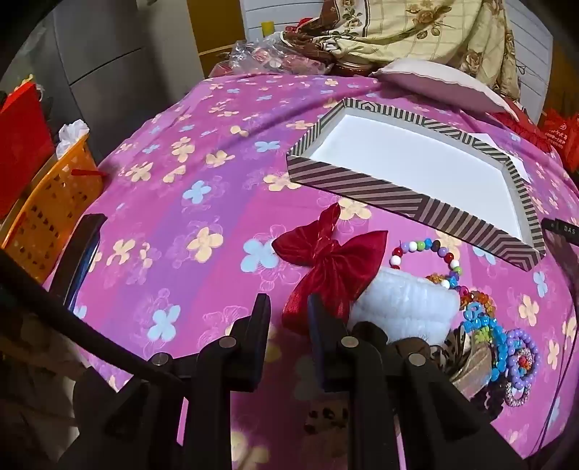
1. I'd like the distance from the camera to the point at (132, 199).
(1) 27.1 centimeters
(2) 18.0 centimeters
(1) 27.1 centimeters
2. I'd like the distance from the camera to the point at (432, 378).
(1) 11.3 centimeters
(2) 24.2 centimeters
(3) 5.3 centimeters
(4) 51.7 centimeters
(3) 5.3 centimeters
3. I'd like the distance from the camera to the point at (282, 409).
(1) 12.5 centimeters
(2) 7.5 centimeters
(1) 12.5 centimeters
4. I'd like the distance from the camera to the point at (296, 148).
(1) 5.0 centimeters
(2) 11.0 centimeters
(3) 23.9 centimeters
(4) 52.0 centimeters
(3) 23.9 centimeters
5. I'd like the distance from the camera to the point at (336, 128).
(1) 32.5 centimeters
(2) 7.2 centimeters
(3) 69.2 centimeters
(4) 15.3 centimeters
(1) 32.5 centimeters
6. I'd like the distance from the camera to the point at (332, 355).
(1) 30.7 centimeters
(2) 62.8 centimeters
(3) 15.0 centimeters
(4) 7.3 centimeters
(4) 7.3 centimeters
